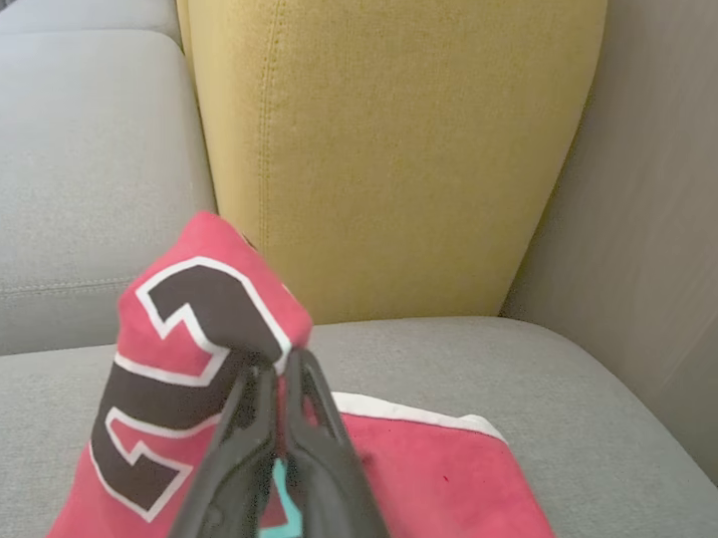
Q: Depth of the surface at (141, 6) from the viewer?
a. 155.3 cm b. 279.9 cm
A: a.
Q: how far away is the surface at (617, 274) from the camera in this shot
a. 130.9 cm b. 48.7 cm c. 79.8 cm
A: b.
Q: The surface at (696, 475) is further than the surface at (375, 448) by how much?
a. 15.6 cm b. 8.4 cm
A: b.
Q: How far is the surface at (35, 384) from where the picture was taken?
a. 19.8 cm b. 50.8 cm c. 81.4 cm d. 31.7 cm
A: d.
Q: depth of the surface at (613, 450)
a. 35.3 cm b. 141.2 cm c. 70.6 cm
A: a.
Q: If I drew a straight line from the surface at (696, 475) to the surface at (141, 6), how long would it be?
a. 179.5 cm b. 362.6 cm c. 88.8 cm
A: a.
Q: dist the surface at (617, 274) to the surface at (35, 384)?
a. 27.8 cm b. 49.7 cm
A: b.
